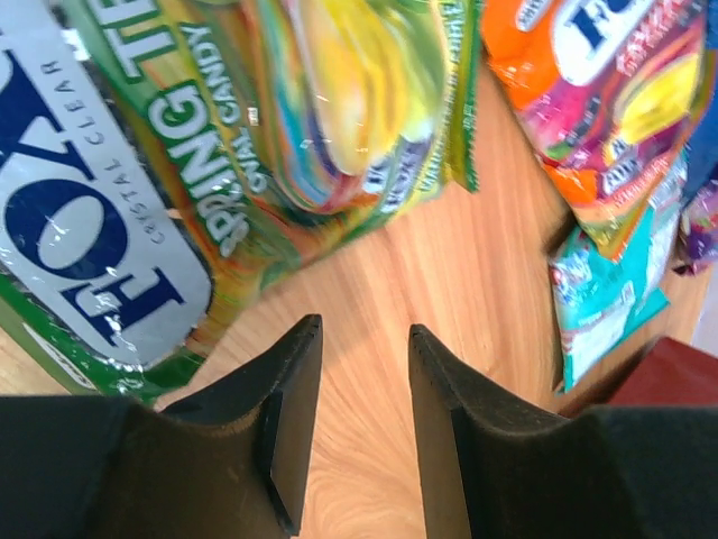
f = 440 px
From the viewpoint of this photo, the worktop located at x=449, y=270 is 21.5 cm away.
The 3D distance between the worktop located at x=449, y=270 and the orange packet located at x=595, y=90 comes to 10.2 cm.
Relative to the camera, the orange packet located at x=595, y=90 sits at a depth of 19.0 cm.
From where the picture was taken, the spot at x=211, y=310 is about 11.3 cm away.
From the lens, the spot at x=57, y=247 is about 8.5 cm away.
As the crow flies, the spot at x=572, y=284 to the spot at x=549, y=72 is 14.4 cm.
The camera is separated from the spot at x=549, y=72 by 17.3 cm.
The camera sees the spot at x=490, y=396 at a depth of 8.2 cm.
